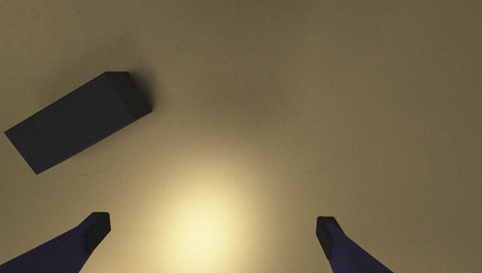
Question for the scene: gripper goes 8 cm ahead in its facing direction — is the box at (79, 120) still beyond it? (Y/N)
=> N.
How do I reposition the tool tip sideways and up or down so it's aimed at the box?
=> Left: 8.8 cm, then up: 4.0 cm.
how far do my fingers have to go to hit the spot at (366, 43), each way
=> Right: 9.9 cm, then up: 8.9 cm, then forward: 8.5 cm.
For this frame, decide whether the end effector is aligned with the spot at (211, 268) to within 5 cm. (Y/N)
=> N.
tool tip to the spot at (144, 111), in tool frame
=> Left: 5.4 cm, then up: 4.3 cm, then forward: 7.1 cm.
